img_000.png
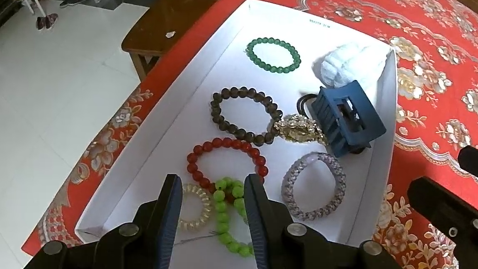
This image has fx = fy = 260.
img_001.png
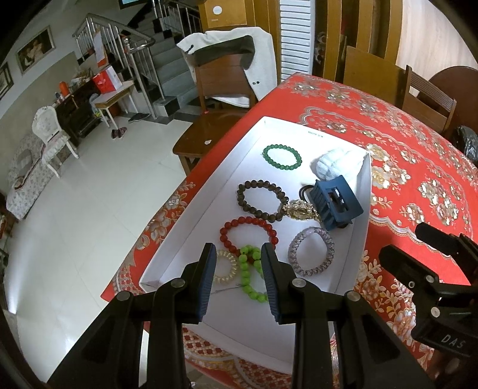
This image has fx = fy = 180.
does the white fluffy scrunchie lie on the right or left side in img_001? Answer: right
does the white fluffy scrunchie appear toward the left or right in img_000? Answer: right
